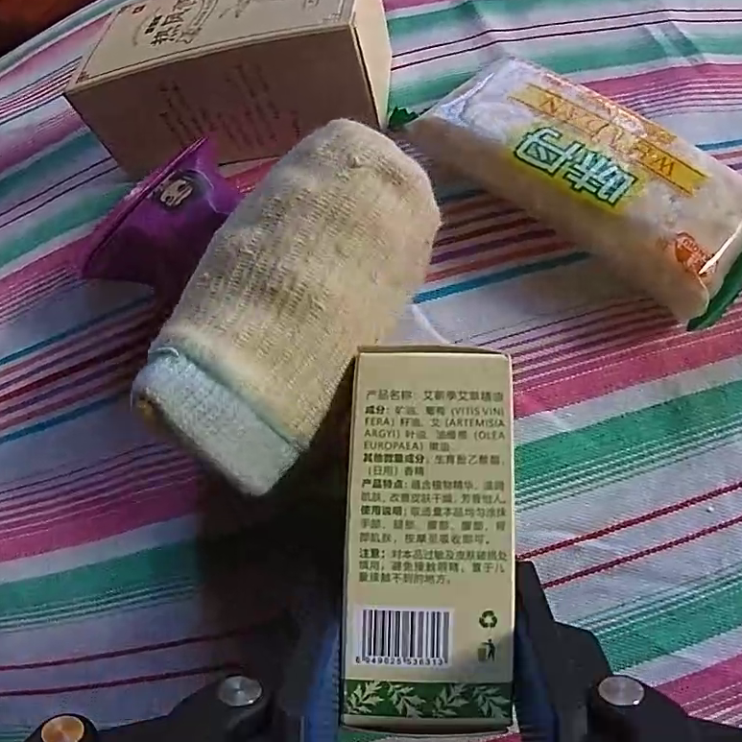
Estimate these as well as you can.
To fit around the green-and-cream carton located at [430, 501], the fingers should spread 29 mm.
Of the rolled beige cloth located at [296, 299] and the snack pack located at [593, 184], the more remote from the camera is the snack pack.
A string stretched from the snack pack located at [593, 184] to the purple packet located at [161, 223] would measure 110 mm.
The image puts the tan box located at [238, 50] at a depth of 134 mm.
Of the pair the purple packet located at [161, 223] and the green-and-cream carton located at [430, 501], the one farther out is the purple packet.
